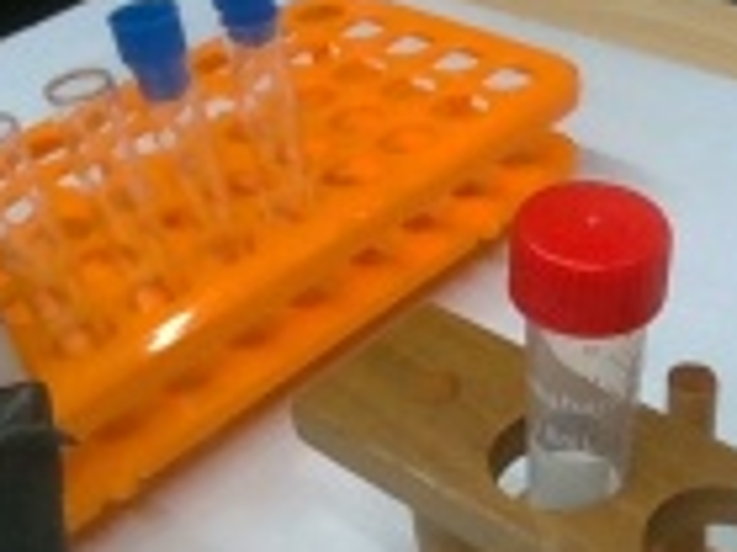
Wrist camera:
Question: The surface at x=113, y=384 vs the surface at x=559, y=283: is the first one nearer the camera?
Answer: No

Question: Which is farther out, the surface at x=421, y=225 or the surface at x=384, y=448?
Answer: The surface at x=421, y=225

Question: What's the 3D distance the surface at x=421, y=225 to the surface at x=718, y=299? No need to be exact. Spell it out.
Answer: Nine centimetres

Question: How far off is the surface at x=718, y=299 from whoever took this picture? No need to be exact. Spell it out.
Answer: Thirty-three centimetres

Question: Estimate depth: the surface at x=729, y=177. No need to be exact. Spell it out.
Answer: Thirty-eight centimetres

